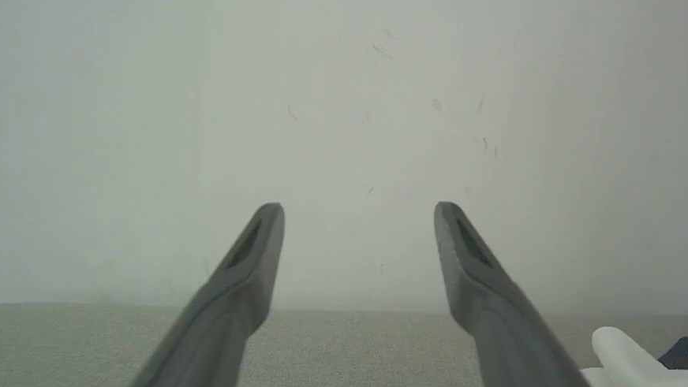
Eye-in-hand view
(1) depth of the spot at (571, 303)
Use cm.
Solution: It's about 65.4 cm away.
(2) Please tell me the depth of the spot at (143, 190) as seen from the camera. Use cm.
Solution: It's roughly 54.7 cm from the lens.
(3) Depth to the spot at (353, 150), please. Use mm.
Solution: The camera is 537 mm from the spot at (353, 150).
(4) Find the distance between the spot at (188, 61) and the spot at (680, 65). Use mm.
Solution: It's about 683 mm.
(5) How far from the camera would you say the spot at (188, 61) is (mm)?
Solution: It's roughly 488 mm from the lens.
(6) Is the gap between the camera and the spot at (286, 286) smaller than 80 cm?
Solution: yep
